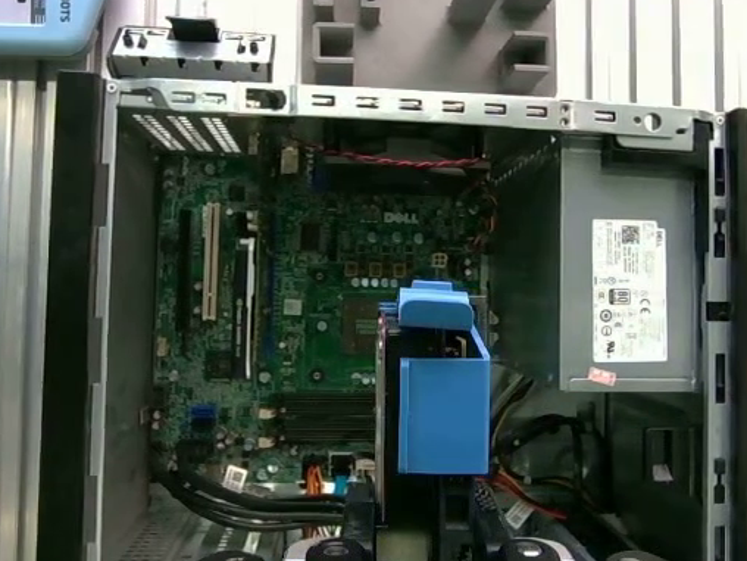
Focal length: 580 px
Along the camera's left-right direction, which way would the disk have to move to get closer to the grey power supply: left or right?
right
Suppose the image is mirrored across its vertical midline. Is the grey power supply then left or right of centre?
left
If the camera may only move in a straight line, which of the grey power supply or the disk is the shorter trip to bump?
the disk
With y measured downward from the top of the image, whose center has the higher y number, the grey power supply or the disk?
the disk
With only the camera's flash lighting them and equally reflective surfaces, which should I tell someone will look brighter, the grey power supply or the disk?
the disk
